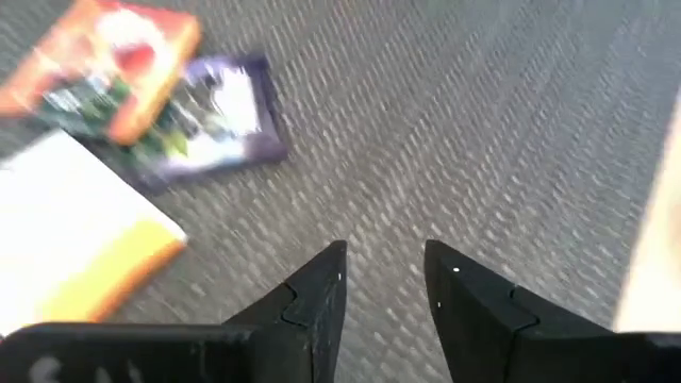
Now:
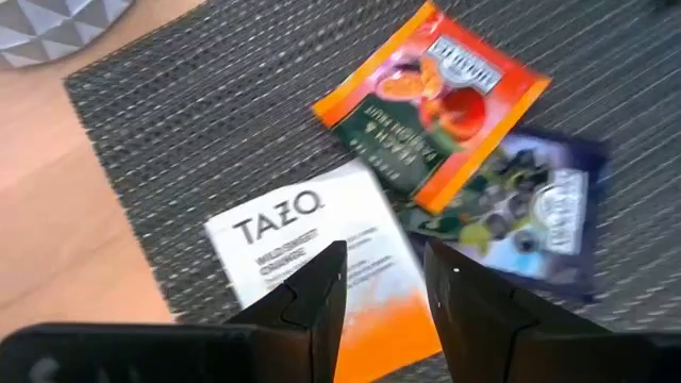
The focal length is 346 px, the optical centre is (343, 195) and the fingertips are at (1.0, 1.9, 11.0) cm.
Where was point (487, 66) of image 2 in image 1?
[140, 18]
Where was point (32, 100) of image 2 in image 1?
out of view
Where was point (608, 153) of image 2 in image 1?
[264, 52]
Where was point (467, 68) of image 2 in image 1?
[123, 24]
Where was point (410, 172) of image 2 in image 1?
[99, 121]
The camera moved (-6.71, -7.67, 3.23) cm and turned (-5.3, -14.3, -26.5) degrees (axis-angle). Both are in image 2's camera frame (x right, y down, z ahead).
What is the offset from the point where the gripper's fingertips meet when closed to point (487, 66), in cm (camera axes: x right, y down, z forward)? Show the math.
Same point in image 1: (140, 18)
Lens distortion: small
With the camera's turn undone = (140, 18) rotated by (5.3, 14.3, 26.5) degrees = (333, -61)
Shift in x = 333 - 487 = -154 px
Pixels from centre = 333 - 343 = -10 px
Depth = (focal length · move right - pixels from centre · move ahead) / shift = (346 · (-6.71) - (-10) · 3.23) / (-154) = (-2321.66 - (-32.3)) / (-154) = -2289.36 / (-154) = 14.9 cm
Right of the camera = (x - centre x) · depth / focal length = (487 - 343) · 14.9 / 346 = 6.2 cm
Down from the camera = (y - centre y) · depth / focal length = (66 - 195) · 14.9 / 346 = -5.6 cm
From the fingertips = (right, down, depth) - fingertips = (6.2, -5.6, 14.9) - (1.0, 1.9, 11.0) = (5.2, -7.5, 3.9) cm
Is that point where the fingertips would close? no
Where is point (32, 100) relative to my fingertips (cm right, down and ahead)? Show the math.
Same point in image 1: out of view, so can't triangulate
Estimated depth ≈ 14.7 cm
Right of the camera ≈ -13.4 cm
Down from the camera ≈ -4.1 cm
From the fingertips = (right, down, depth) - fingertips = (-13.4, -4.1, 14.7) - (1.0, 1.9, 11.0) = (-14.4, -6.0, 3.7) cm
Is that point where the fingertips would close? no
